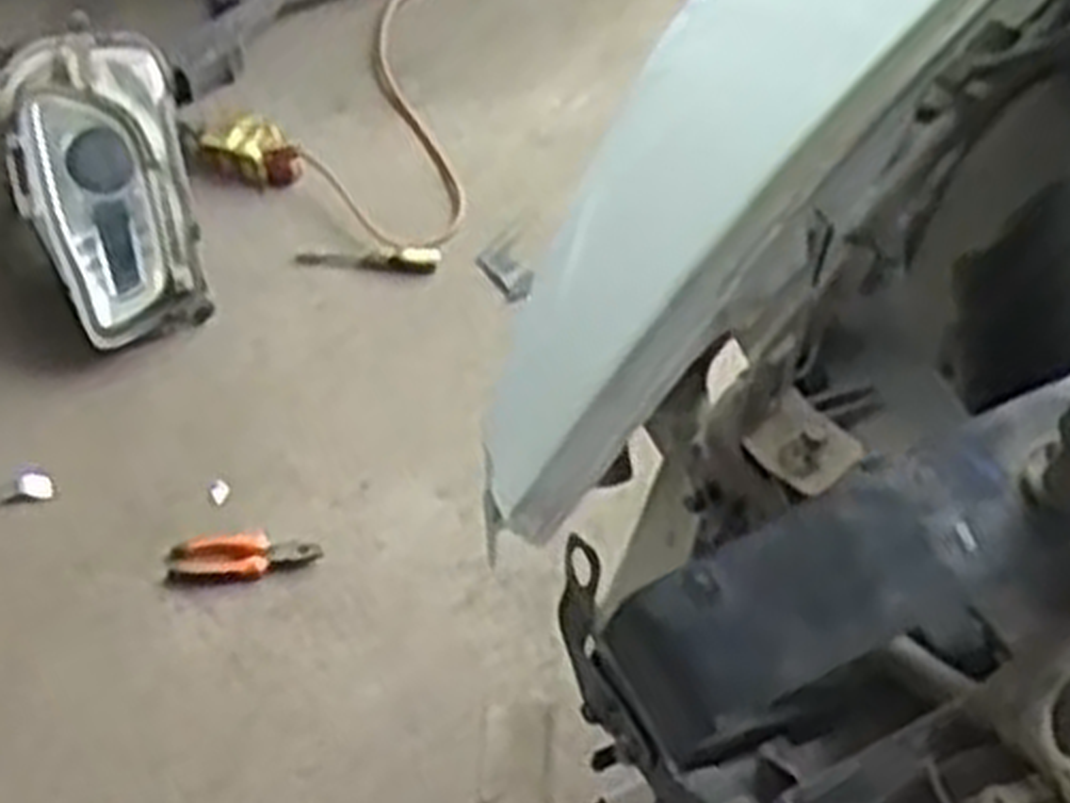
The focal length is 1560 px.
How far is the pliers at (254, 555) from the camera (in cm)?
158.5
